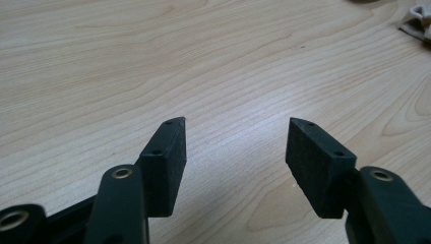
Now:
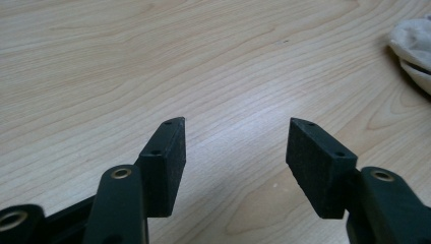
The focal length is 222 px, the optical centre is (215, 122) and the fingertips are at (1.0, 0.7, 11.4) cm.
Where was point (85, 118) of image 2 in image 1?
[110, 113]
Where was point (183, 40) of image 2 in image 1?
[203, 42]
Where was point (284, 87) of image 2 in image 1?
[301, 92]
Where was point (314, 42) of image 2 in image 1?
[330, 48]
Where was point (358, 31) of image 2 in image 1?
[373, 39]
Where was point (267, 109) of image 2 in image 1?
[285, 112]
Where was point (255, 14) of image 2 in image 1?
[272, 20]
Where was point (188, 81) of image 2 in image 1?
[209, 82]
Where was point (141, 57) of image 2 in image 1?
[163, 57]
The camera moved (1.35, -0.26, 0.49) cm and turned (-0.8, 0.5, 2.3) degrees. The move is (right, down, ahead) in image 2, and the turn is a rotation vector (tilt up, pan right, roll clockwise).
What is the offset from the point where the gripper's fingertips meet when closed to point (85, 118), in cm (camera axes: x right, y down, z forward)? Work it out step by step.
Match in image 1: (110, 113)
Lens distortion: small
Corrected for the turn = (110, 113) rotated by (0.8, -0.5, -2.3) degrees = (107, 114)
Parallax in x = 107 - 85 = 22 px
Pixels from centre = 107 - 215 = -108 px
Depth = (focal length * move right - pixels from centre * move ahead) / parallax = (222 * 1.35 - (-108) * 0.49) / 22 = (299.7 - (-52.92)) / 22 = 352.62 / 22 = 16.0 cm
Right of the camera = (x - centre x) * depth / focal length = (85 - 215) * 16.0 / 222 = -9.4 cm
Down from the camera = (y - centre y) * depth / focal length = (118 - 122) * 16.0 / 222 = -0.3 cm
Offset = (right, down, depth) - fingertips = (-9.4, -0.3, 16.0) - (1.0, 0.7, 11.4) = (-10.4, -1.0, 4.6) cm
Between the fingers? no
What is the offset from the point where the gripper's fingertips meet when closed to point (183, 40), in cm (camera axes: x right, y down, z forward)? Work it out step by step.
Match in image 1: (203, 42)
Lens distortion: small
Corrected for the turn = (203, 42) rotated by (0.8, -0.5, -2.3) degrees = (198, 39)
Parallax in x = 198 - 183 = 15 px
Pixels from centre = 198 - 215 = -17 px
Depth = (focal length * move right - pixels from centre * move ahead) / parallax = (222 * 1.35 - (-17) * 0.49) / 15 = (299.7 - (-8.33)) / 15 = 308.03 / 15 = 20.5 cm
Right of the camera = (x - centre x) * depth / focal length = (183 - 215) * 20.5 / 222 = -3.0 cm
Down from the camera = (y - centre y) * depth / focal length = (40 - 122) * 20.5 / 222 = -7.6 cm
Offset = (right, down, depth) - fingertips = (-3.0, -7.6, 20.5) - (1.0, 0.7, 11.4) = (-4.0, -8.3, 9.1) cm
Between the fingers? no
